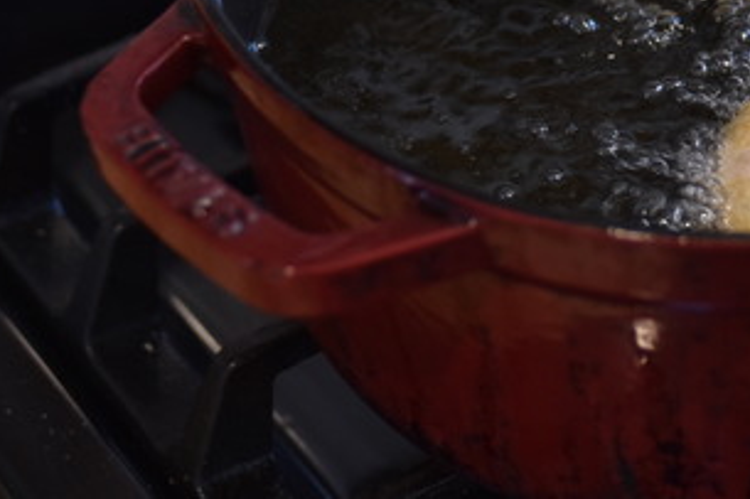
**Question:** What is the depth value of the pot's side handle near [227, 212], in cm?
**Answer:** Estimated at 58.5 cm.

